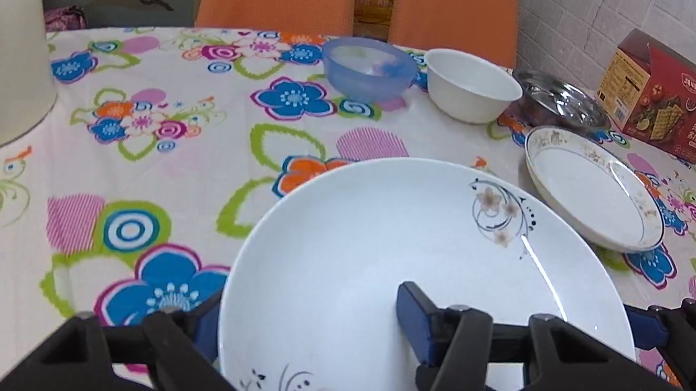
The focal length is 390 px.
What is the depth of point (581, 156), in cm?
38.2
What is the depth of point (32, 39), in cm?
24.4
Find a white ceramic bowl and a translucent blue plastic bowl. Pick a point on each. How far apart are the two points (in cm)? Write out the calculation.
White ceramic bowl: pixel (484, 97), depth ≈ 35.7 cm
Translucent blue plastic bowl: pixel (367, 83), depth ≈ 35.3 cm
Difference across the image ≈ 11.6 cm
Depth difference = 35.7 − 35.3 = 0.4 cm
Total distance = √(difference across the image² + depth difference²) = √(11.6² + 0.4²) = 11.6 cm
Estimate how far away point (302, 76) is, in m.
0.412
